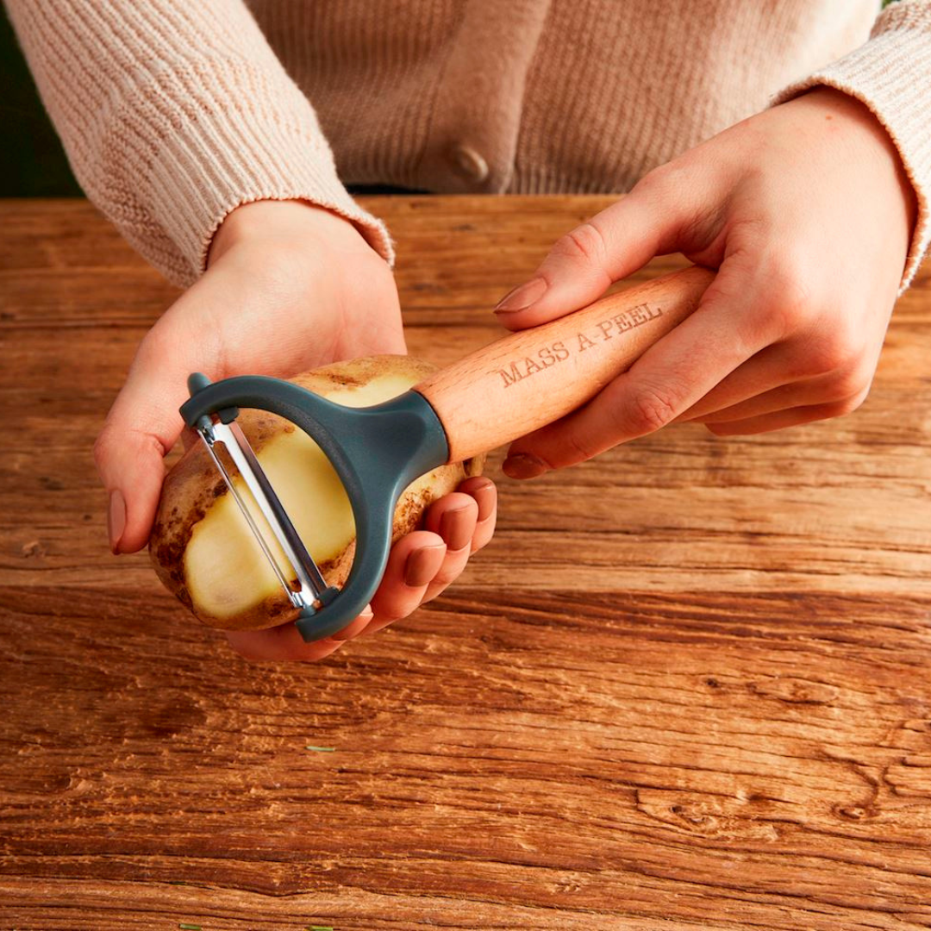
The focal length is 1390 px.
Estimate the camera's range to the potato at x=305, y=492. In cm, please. 39.4
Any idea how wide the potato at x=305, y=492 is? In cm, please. 5.7
